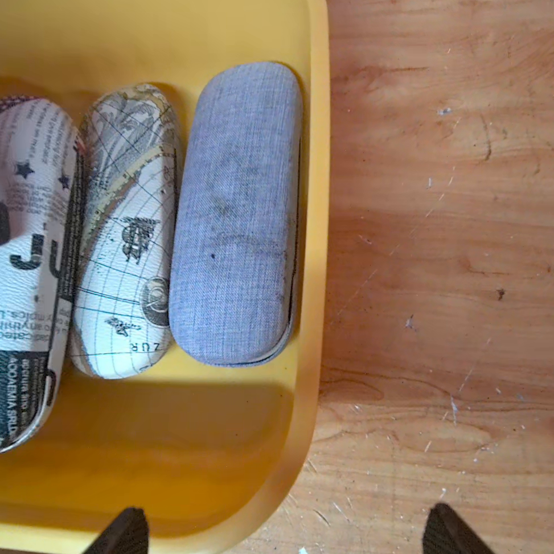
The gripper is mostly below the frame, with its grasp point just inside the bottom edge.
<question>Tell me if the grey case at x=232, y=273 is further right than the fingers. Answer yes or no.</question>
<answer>no</answer>
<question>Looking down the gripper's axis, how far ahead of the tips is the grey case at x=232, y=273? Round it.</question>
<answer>around 11 centimeters</answer>
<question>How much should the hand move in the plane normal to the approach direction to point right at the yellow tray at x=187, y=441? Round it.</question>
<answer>left: 6 centimeters and down: 6 centimeters</answer>
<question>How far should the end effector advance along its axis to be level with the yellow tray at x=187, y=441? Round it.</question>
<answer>around 9 centimeters</answer>
